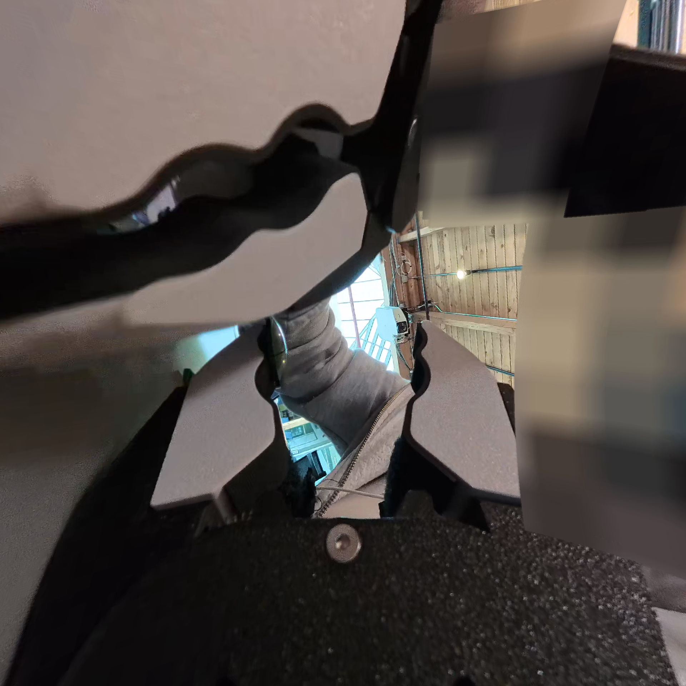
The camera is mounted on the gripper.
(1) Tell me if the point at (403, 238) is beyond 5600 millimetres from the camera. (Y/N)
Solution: N
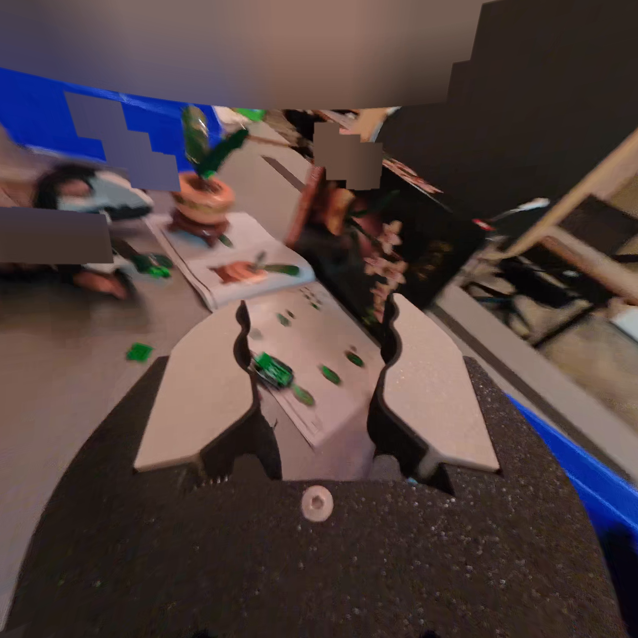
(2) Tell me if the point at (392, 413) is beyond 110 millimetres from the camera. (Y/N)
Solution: N
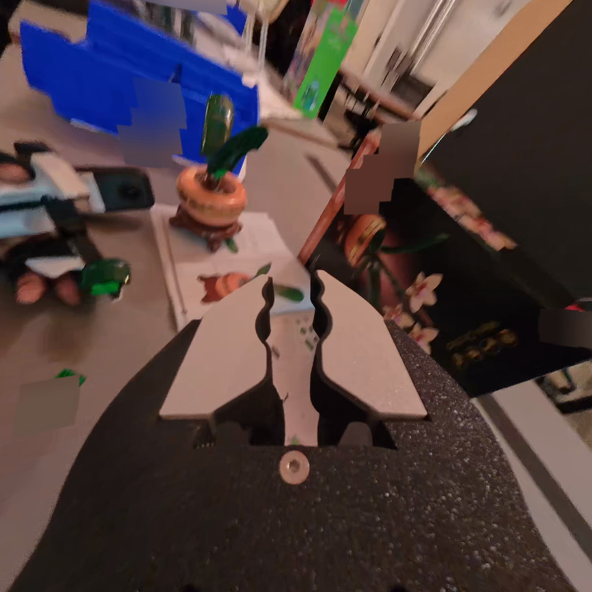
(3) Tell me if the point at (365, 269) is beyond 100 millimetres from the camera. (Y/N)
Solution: Y
